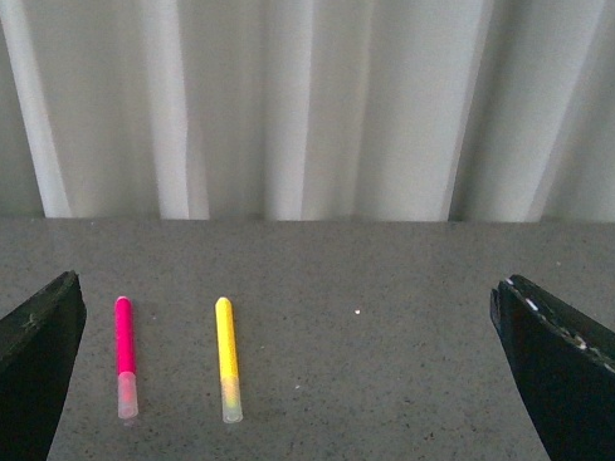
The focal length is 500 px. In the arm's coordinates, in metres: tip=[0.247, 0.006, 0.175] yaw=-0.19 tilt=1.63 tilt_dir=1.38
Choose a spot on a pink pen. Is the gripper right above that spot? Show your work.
Pink pen: at (123, 352)
Going straight down, the gripper lands: below the image
Offset right in the image ≈ -0.119 m
Offset up in the image ≈ 0.246 m
Image right, in the arm's axes = (cos(yaw), sin(yaw)) = (cos(-0.19), sin(-0.19)) = (0.982, -0.189)
Image up, in the arm's axes = (-sin(yaw), cos(yaw)) = (0.189, 0.982)
Move = offset right × image right + offset up × image up = -0.119 × (0.982, -0.189) + 0.246 × (0.189, 0.982) = (-0.070, 0.264) m
Goal = tip + move = (0.247, 0.006) + (-0.070, 0.264) = (0.177, 0.270) m
Distance to move = √((-0.070)² + 0.264²) = 0.273 m
Lined up (within 0.02 m)? 0.273 ≥ 0.02, so no
